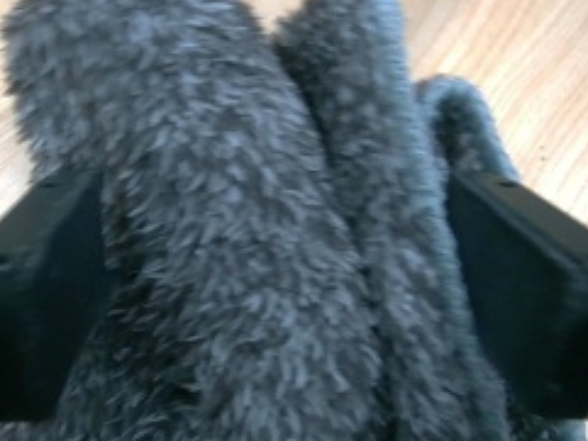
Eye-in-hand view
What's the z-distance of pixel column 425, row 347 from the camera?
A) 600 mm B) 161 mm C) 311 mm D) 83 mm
D)
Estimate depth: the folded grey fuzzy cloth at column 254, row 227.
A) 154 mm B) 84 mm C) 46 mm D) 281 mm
B)
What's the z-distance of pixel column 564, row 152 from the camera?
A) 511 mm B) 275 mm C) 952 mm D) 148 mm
D)
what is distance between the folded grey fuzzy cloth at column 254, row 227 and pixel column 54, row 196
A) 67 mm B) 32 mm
B)
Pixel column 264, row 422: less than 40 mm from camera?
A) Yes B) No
B)
